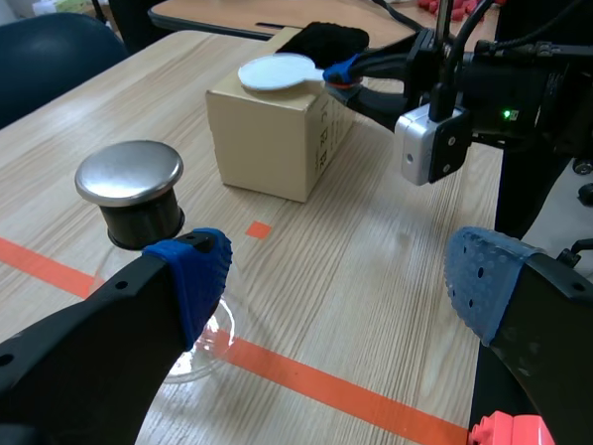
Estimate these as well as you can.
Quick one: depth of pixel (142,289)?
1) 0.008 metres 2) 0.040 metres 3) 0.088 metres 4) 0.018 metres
3
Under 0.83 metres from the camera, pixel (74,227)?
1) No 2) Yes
2
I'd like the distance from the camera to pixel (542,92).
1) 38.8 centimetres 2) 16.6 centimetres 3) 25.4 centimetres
3
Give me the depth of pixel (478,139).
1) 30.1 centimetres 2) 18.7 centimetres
1
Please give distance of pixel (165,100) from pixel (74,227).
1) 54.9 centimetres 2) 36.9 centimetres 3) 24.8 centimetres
3
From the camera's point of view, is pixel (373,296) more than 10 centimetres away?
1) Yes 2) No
1
